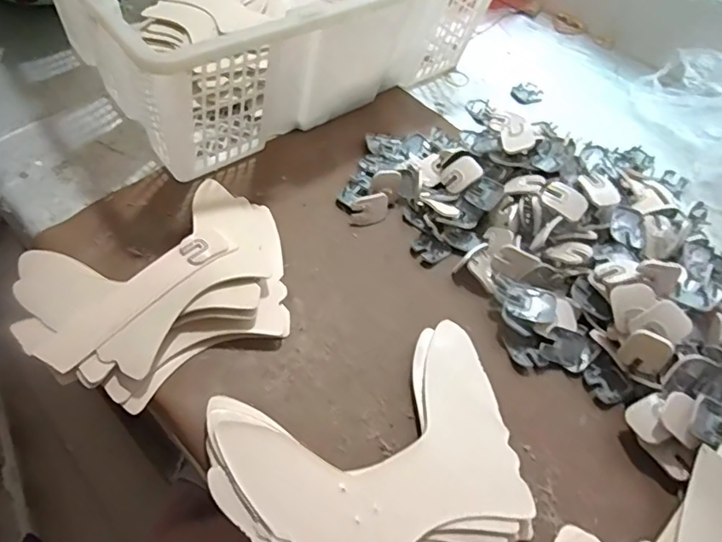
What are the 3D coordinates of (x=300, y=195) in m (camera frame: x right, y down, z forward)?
(-0.065, -0.080, 0.547)

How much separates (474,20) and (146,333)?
0.536 m

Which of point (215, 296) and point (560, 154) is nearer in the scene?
point (215, 296)

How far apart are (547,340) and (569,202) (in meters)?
0.135

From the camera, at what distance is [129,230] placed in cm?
47.7

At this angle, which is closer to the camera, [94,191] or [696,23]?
[94,191]

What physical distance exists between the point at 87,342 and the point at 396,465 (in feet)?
0.827

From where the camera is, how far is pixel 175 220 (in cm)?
49.4

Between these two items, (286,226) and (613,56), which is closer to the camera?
(286,226)

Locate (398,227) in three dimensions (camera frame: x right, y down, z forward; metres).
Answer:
(0.036, -0.046, 0.547)

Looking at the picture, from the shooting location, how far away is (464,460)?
16.09 inches

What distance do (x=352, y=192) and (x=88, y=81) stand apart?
344 mm

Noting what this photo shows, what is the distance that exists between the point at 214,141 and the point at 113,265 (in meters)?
0.154

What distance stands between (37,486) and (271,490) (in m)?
0.907

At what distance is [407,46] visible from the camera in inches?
24.05

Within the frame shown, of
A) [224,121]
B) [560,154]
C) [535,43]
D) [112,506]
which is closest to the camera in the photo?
[224,121]

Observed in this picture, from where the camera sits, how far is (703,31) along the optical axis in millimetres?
754

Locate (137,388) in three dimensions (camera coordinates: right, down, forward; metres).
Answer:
(-0.175, 0.092, 0.404)

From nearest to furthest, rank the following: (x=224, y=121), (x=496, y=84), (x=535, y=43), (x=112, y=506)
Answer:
1. (x=224, y=121)
2. (x=496, y=84)
3. (x=535, y=43)
4. (x=112, y=506)

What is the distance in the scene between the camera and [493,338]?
495 millimetres

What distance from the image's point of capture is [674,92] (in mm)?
720

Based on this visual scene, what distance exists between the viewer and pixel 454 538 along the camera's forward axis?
38.4 cm

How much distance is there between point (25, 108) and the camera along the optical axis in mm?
534
